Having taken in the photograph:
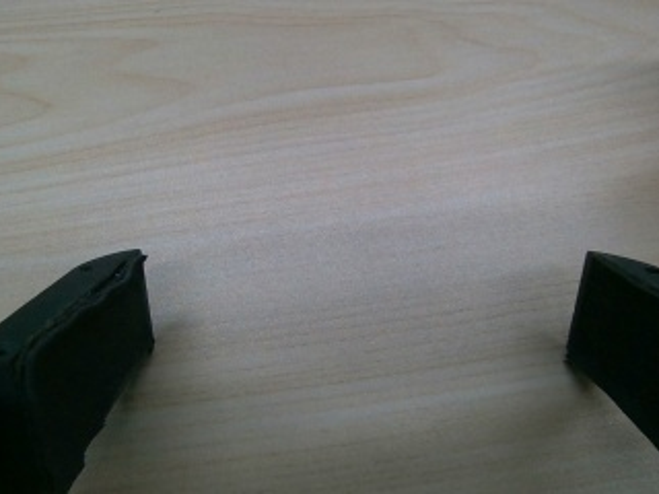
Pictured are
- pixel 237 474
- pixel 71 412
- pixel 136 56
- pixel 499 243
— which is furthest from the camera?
pixel 136 56

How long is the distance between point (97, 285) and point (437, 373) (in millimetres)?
73

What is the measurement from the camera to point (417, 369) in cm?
10.2

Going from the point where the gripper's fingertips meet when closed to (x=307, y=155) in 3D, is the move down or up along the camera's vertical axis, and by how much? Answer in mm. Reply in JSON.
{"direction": "up", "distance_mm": 33}

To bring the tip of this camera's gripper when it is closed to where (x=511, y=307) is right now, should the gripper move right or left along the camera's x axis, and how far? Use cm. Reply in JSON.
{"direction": "right", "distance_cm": 3.7}

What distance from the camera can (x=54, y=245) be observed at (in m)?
0.11

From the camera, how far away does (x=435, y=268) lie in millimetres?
113

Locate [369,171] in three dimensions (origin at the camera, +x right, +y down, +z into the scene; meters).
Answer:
(0.011, -0.021, 0.124)

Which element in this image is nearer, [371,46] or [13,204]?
[13,204]

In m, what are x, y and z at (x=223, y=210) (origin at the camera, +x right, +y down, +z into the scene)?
(-0.028, -0.010, 0.118)

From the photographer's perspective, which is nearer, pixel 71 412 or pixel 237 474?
pixel 71 412

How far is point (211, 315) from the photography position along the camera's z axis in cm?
10.7

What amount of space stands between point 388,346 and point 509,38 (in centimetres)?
11.1

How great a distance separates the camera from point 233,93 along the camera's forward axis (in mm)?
135

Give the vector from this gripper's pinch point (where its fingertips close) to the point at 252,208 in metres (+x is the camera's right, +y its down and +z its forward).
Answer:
(-0.028, -0.018, 0.005)

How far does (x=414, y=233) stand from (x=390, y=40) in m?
0.07

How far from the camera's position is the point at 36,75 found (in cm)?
13.7

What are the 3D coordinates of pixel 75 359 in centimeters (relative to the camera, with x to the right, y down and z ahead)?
(-3.8, 1.7, 6.6)

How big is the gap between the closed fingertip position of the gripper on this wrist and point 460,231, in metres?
0.03

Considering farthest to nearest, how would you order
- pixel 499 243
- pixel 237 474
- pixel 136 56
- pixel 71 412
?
pixel 136 56, pixel 499 243, pixel 237 474, pixel 71 412

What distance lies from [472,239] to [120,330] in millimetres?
85

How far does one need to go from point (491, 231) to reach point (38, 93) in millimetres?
139

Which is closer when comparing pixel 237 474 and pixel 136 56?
pixel 237 474

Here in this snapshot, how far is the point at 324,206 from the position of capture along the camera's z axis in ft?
0.39

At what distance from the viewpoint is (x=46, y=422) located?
0.195 feet

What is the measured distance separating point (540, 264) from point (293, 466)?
0.252 feet

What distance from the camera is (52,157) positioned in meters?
0.12
